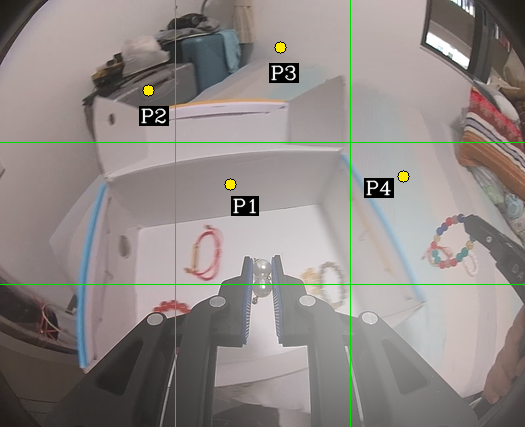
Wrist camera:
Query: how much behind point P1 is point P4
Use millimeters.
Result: 176 millimeters.
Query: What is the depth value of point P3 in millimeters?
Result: 875 millimeters.
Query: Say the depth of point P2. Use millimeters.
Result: 519 millimeters.
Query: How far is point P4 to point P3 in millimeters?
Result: 1015 millimeters.
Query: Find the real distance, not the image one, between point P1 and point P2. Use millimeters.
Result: 578 millimeters.
